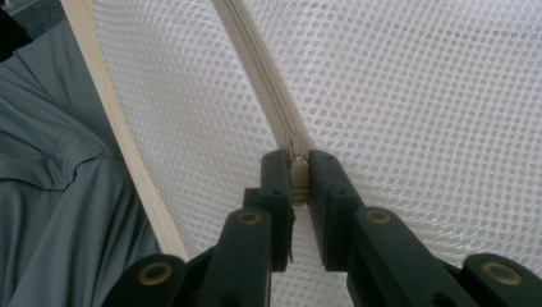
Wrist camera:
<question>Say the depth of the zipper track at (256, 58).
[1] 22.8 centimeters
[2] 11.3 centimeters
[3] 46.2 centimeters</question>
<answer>2</answer>
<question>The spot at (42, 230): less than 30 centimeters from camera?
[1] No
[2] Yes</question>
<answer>2</answer>
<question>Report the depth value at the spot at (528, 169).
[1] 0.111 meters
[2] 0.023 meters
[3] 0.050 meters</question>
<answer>1</answer>
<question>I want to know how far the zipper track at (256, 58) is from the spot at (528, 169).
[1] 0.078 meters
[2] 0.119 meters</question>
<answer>2</answer>
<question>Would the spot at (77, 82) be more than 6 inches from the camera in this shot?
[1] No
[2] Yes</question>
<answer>2</answer>
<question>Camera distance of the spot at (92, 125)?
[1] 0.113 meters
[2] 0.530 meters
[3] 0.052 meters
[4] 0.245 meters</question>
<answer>4</answer>
